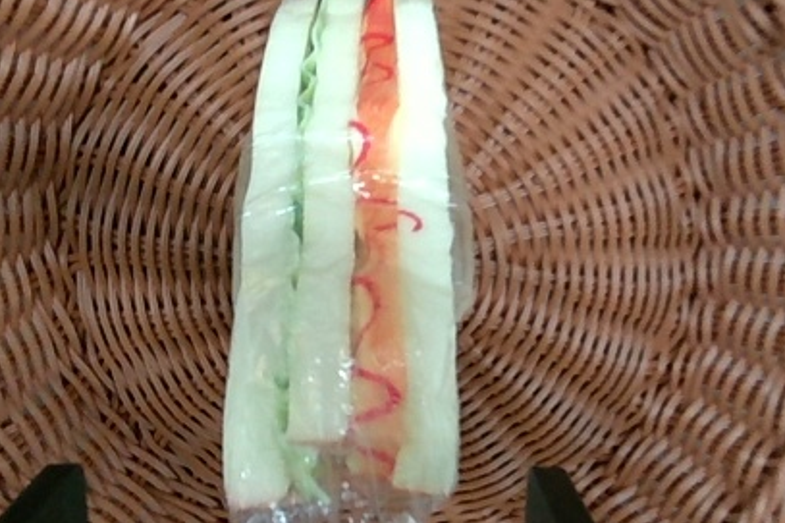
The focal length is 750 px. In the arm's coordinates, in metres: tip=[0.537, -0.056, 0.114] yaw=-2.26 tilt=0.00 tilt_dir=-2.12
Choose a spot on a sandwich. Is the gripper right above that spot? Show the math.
Sandwich: pixel (348, 280)
Where the gripper would land: (312, 479)
Gap right in the image ≈ 0.008 m
Gap up in the image ≈ 0.043 m
Image right, in the arm's axes = (cos(yaw), sin(yaw)) = (cos(-2.26), sin(-2.26)) = (-0.636, -0.772)
Image up, in the arm's axes = (-sin(yaw), cos(yaw)) = (0.772, -0.636)
Move = gap right * image right + gap up * image up = 0.008 * (-0.636, -0.772) + 0.043 * (0.772, -0.636) = (0.028, -0.034) m
Goal = tip + move = (0.537, -0.056) + (0.028, -0.034) = (0.565, -0.090) m
Length of the move = sqrt(0.028^2 + (-0.034)^2) = 0.044 m
Lined up (within 0.02 m)? 0.044 >= 0.02, so no
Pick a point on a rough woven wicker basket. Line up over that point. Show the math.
Rough woven wicker basket: pixel (672, 251)
Where the gripper would land: (312, 479)
Gap right in the image ≈ 0.117 m
Gap up in the image ≈ 0.031 m
Image right, in the arm's axes = (cos(yaw), sin(yaw)) = (cos(-2.26), sin(-2.26)) = (-0.636, -0.772)
Image up, in the arm's axes = (-sin(yaw), cos(yaw)) = (0.772, -0.636)
Move = gap right * image right + gap up * image up = 0.117 * (-0.636, -0.772) + 0.031 * (0.772, -0.636) = (-0.050, -0.110) m
Goal = tip + move = (0.537, -0.056) + (-0.050, -0.110) = (0.487, -0.166) m
Length of the move = sqrt((-0.050)^2 + (-0.110)^2) = 0.121 m
Lined up to begin with (within 0.02 m)? 0.121 >= 0.02, so no
